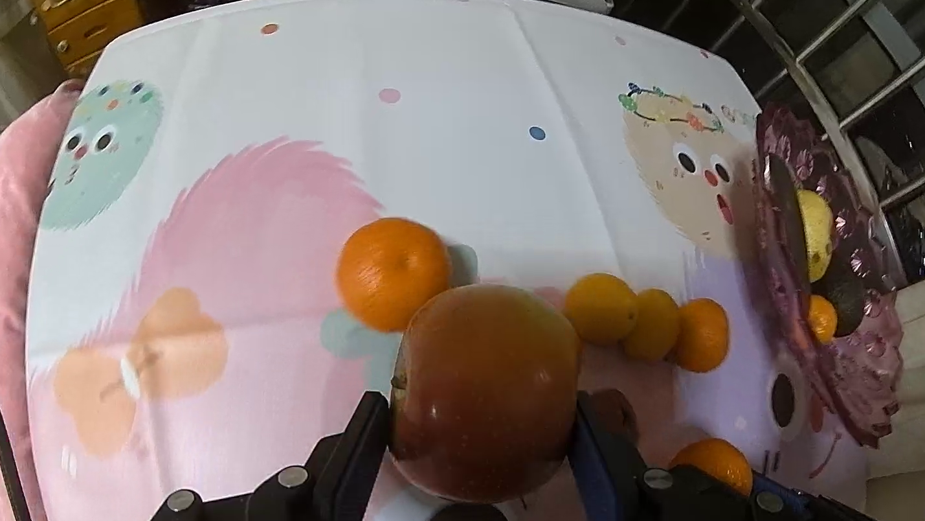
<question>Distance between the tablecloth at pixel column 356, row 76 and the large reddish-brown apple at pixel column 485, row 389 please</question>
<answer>0.205m.</answer>
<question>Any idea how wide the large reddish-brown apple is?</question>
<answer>0.048m.</answer>
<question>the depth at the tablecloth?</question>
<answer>0.204m.</answer>
